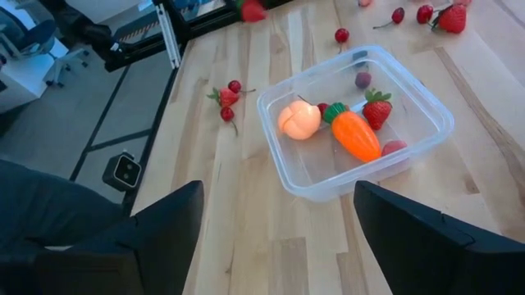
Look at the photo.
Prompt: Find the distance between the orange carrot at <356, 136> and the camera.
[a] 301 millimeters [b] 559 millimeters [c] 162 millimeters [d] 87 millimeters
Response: a

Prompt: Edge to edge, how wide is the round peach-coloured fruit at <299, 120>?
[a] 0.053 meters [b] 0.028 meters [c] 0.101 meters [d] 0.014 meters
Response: a

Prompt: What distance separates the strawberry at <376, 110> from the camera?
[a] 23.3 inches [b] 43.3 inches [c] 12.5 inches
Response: c

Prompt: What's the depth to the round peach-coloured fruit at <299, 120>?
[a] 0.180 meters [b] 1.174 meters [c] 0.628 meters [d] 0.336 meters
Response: d

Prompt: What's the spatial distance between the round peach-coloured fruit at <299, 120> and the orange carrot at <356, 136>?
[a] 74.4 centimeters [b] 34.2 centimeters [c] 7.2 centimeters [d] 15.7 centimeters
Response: c

